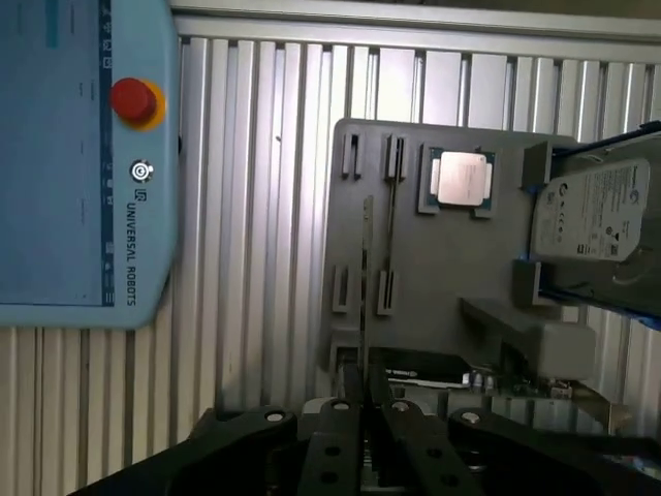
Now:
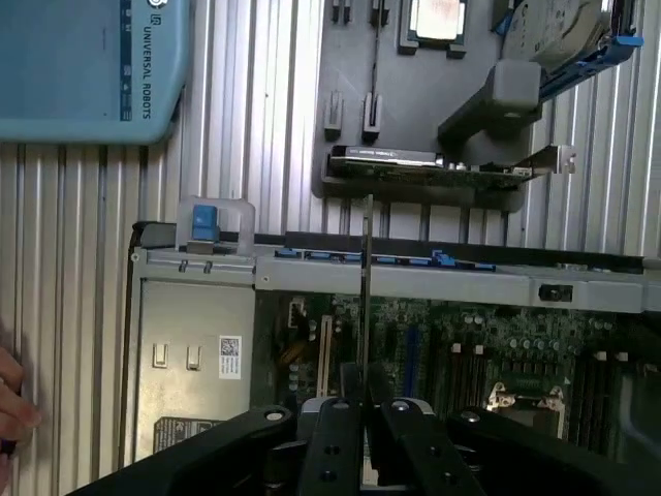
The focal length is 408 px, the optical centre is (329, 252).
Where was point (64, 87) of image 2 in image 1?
[39, 266]
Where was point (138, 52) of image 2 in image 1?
[121, 230]
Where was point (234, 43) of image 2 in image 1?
[231, 199]
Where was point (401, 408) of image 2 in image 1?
on the gripper
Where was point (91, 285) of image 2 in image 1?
[74, 466]
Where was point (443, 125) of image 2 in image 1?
[468, 304]
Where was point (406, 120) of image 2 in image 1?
[424, 290]
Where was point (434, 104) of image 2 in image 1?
[455, 272]
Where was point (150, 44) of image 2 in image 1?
[134, 223]
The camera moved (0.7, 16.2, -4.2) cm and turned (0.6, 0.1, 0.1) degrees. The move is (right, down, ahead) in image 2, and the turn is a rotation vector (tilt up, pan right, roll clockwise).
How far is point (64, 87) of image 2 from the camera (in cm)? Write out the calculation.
Match in image 1: (39, 266)
Lens distortion: small
With the camera's turn undone = (39, 266) rotated by (-0.6, -0.1, -0.1) degrees = (38, 271)
Disparity in y = 271 - 87 = 184 px
Pixels from centre = 271 - 252 = 19 px
Depth = (focal length * move down - pixels from centre * move ahead) / disparity = (408 * 16.2 - 19 * (-4.2)) / 184 = (6609.6 - (-79.8)) / 184 = 6689.4 / 184 = 36.4 cm
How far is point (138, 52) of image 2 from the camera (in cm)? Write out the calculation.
Match in image 1: (121, 230)
Lens distortion: small
With the camera's turn undone = (121, 230) rotated by (-0.6, -0.1, -0.1) degrees = (120, 235)
Disparity in y = 235 - 52 = 183 px
Pixels from centre = 235 - 252 = -17 px
Depth = (focal length * move down - pixels from centre * move ahead) / disparity = (408 * 16.2 - (-17) * (-4.2)) / 183 = (6609.6 - 71.4) / 183 = 6538.2 / 183 = 35.7 cm
